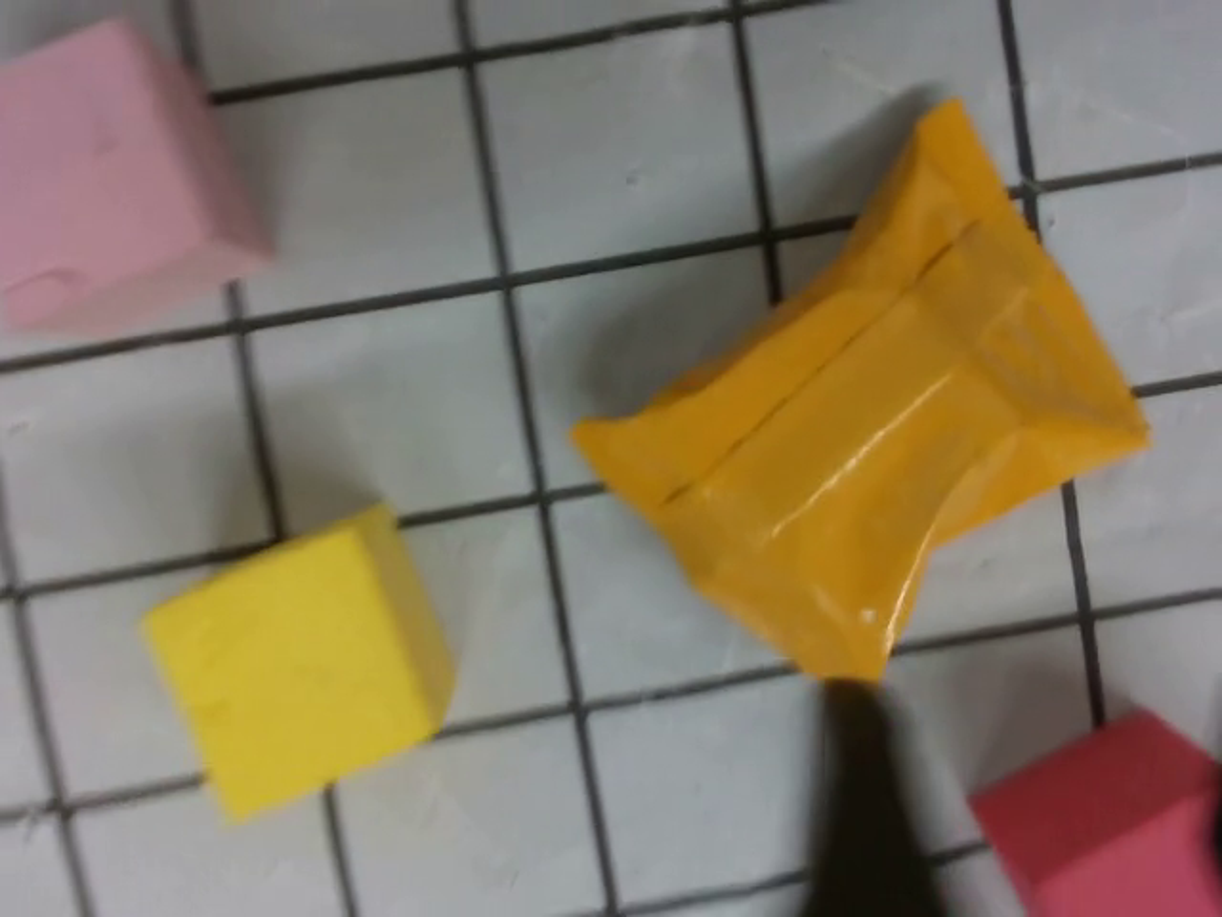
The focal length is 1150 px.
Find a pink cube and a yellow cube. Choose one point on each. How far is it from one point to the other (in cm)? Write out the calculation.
Pink cube: pixel (115, 172), depth ≈ 17.2 cm
Yellow cube: pixel (296, 660), depth ≈ 17.8 cm
Gap across the image ≈ 7.8 cm
Depth gap = 17.8 - 17.2 = 0.6 cm
Distance = √(gap across the image² + depth gap²) = √(7.8² + 0.6²) = 7.8 cm
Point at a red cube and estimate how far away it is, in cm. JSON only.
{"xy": [1117, 824], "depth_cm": 19.1}
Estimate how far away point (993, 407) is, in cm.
18.6
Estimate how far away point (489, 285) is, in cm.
21.1
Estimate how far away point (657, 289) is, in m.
0.21
